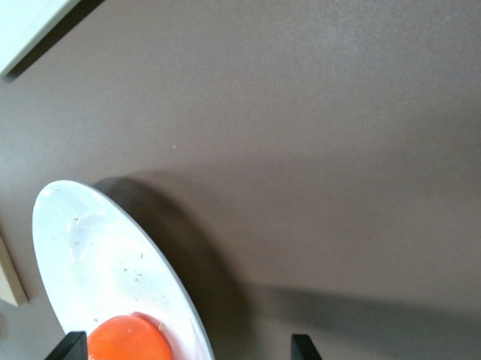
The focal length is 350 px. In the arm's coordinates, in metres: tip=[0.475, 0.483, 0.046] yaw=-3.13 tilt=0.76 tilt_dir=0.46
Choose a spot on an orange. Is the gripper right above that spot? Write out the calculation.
Orange: pixel (130, 357)
Where the gripper would land: (252, 291)
Gap right in the picture ~ -0.073 m
Gap up in the picture ~ -0.068 m
Picture right, in the arm's axes = (cos(yaw), sin(yaw)) = (cos(-3.13), sin(-3.13)) = (-1.000, -0.012)
Picture up, in the arm's axes = (-sin(yaw), cos(yaw)) = (0.012, -1.000)
Move = gap right * picture right + gap up * picture up = -0.073 * (-1.000, -0.012) + (-0.068) * (0.012, -1.000) = (0.072, 0.069) m
Goal = tip + move = (0.475, 0.483) + (0.072, 0.069) = (0.547, 0.552) m
Length of the move = sqrt(0.072**2 + 0.069**2) = 0.100 m
Lined up (within 0.02 m)? 0.100 >= 0.02, so no
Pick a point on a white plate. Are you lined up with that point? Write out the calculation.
White plate: pixel (104, 270)
Where the gripper would land: (252, 291)
Gap right in the picture ~ -0.143 m
Gap up in the picture ~ -0.040 m (measured in the arm's xy plane; from this camera angle, the point appears above the landing spot)
Picture right, in the arm's axes = (cos(yaw), sin(yaw)) = (cos(-3.13), sin(-3.13)) = (-1.000, -0.012)
Picture up, in the arm's axes = (-sin(yaw), cos(yaw)) = (0.012, -1.000)
Move = gap right * picture right + gap up * picture up = -0.143 * (-1.000, -0.012) + (-0.040) * (0.012, -1.000) = (0.143, 0.042) m
Goal = tip + move = (0.475, 0.483) + (0.143, 0.042) = (0.618, 0.525) m
Length of the move = sqrt(0.143**2 + 0.042**2) = 0.149 m
Lined up (within 0.02 m)? 0.149 >= 0.02, so no
